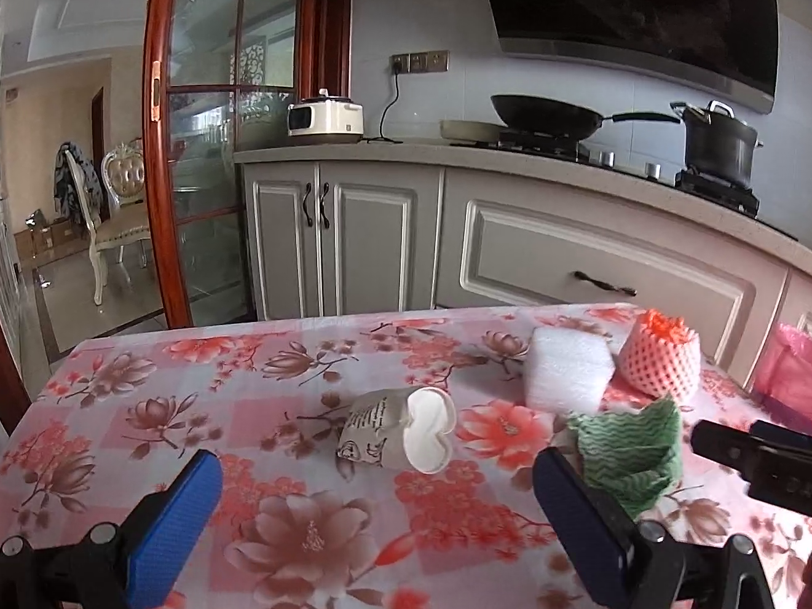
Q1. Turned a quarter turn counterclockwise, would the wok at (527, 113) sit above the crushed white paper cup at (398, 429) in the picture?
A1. Yes

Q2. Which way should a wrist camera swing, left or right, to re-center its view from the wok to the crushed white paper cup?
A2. Left

